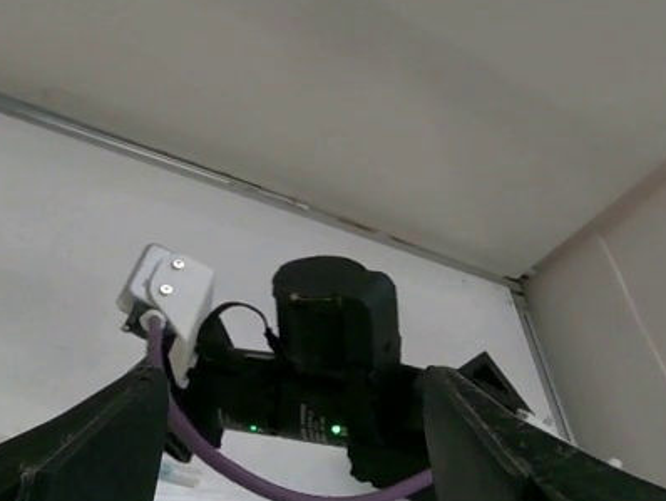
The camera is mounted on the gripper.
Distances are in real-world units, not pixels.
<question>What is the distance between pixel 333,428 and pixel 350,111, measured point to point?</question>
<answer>Around 510 mm</answer>
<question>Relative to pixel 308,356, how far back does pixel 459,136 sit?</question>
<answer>Around 501 mm</answer>
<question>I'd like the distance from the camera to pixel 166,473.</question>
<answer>Around 560 mm</answer>
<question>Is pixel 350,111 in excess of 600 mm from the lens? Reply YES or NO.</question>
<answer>YES</answer>
